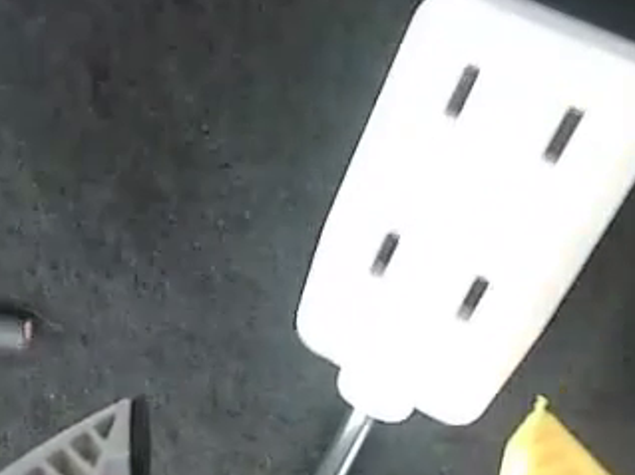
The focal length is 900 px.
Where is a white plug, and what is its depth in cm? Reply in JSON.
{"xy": [516, 124], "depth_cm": 11.4}
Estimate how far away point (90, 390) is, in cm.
18.3
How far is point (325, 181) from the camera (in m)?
0.145
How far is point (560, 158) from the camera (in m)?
0.113
